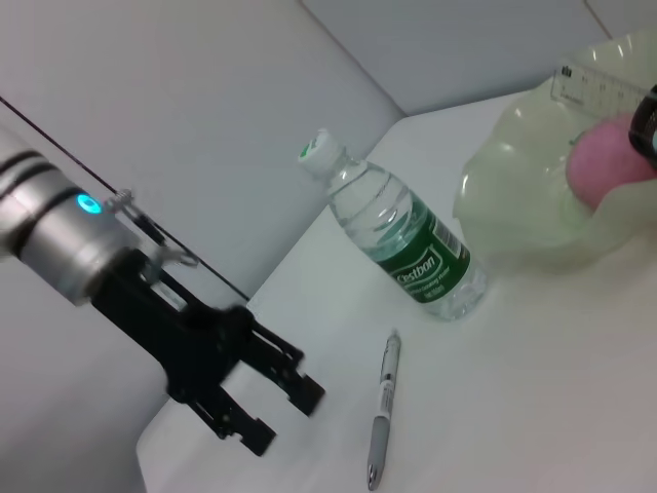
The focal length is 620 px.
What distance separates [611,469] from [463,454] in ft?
0.328

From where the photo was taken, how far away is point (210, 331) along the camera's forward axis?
1.349 ft

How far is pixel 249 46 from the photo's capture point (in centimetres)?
86.7

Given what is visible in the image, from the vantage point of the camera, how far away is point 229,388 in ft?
2.394

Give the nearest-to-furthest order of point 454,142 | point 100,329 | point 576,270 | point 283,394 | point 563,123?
point 576,270 → point 563,123 → point 283,394 → point 454,142 → point 100,329

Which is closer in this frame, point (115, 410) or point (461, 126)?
point (461, 126)

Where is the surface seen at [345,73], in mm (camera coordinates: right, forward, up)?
(15, 919, 257)

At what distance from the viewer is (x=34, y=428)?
2.644ft

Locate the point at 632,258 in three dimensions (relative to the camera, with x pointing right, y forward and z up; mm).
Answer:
(192, 404, -7)

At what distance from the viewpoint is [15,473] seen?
800mm

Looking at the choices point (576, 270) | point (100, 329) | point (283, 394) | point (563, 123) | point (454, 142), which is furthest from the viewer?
point (100, 329)

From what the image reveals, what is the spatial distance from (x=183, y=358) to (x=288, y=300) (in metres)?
0.372

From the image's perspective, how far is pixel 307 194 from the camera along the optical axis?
0.936 m

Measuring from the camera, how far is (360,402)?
1.690ft

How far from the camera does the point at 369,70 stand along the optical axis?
0.908 m

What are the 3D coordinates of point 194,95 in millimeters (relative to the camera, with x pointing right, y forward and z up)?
(-192, 852, 208)

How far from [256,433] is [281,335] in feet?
0.936

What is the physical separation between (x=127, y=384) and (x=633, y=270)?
680 mm

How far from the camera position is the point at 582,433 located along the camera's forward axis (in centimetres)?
34.3

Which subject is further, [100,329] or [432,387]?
[100,329]

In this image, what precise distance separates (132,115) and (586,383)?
0.672m

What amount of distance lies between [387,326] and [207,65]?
0.483 m

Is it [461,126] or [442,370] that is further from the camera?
[461,126]
